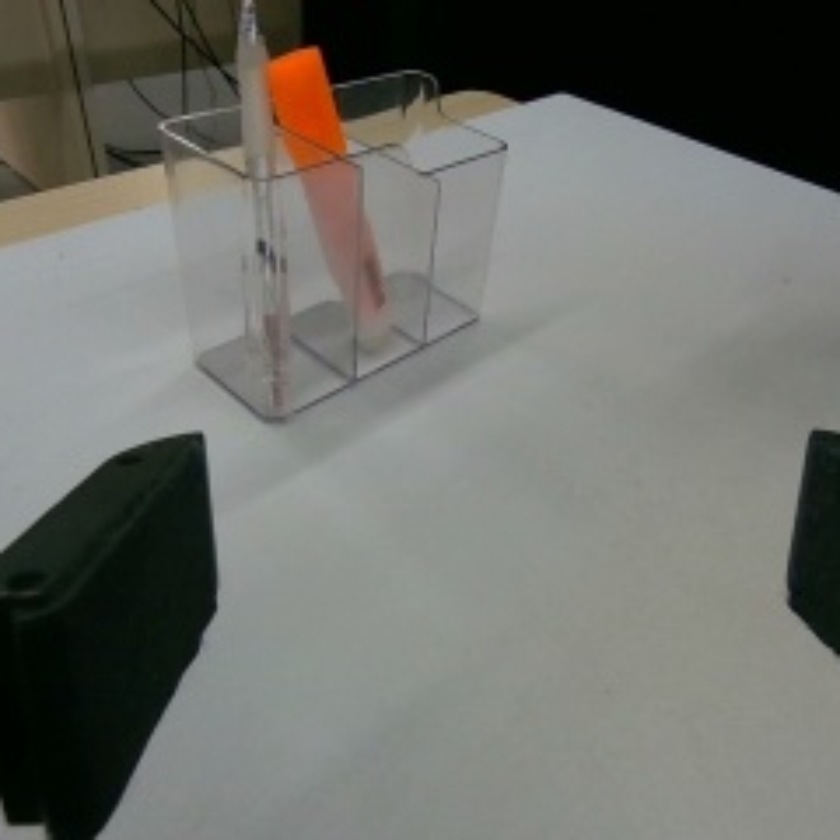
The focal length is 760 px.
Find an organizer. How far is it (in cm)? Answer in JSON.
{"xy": [386, 204], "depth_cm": 27.9}
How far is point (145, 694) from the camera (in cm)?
7.9
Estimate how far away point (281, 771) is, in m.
0.198
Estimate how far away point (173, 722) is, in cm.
20.5
